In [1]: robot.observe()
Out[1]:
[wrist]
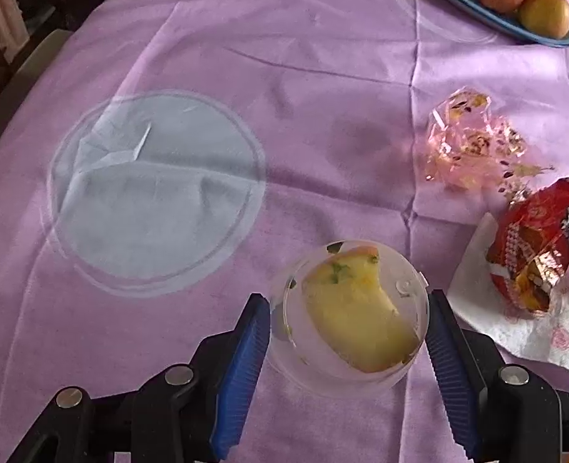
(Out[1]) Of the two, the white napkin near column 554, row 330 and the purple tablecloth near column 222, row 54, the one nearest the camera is the white napkin.
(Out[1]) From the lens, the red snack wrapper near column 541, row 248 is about 22.1 cm away.
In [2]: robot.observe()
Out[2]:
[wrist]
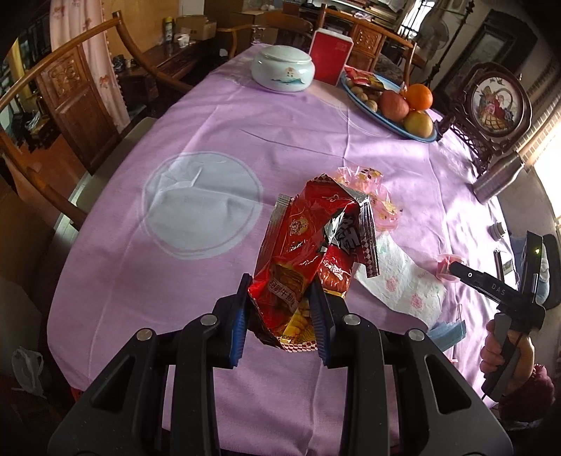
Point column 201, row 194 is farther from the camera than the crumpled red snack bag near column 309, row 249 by 14.7 cm.
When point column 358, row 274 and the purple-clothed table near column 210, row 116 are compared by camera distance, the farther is the purple-clothed table near column 210, row 116.
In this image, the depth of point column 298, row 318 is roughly 11.0 cm.
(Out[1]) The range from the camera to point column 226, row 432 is 7.1 cm.
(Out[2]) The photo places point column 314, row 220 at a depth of 11.4 cm.
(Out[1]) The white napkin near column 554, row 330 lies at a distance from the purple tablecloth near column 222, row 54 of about 34.7 cm.
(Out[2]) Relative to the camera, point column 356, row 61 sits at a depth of 87.7 cm.
